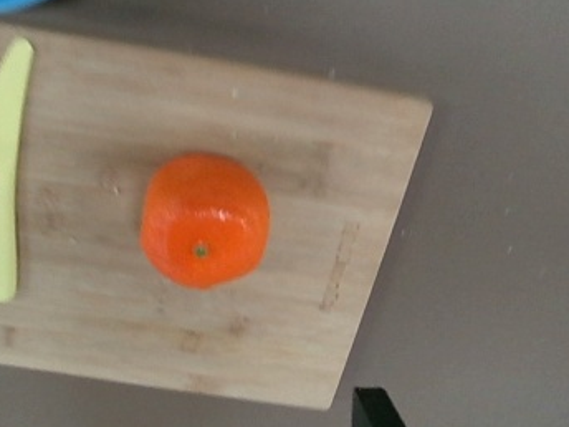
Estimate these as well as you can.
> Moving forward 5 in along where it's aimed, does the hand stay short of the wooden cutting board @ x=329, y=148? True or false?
True.
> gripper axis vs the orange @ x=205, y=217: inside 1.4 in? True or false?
True.
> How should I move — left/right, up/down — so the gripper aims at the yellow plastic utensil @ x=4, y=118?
Roughly 4.2 in to the left and 2.7 in up.
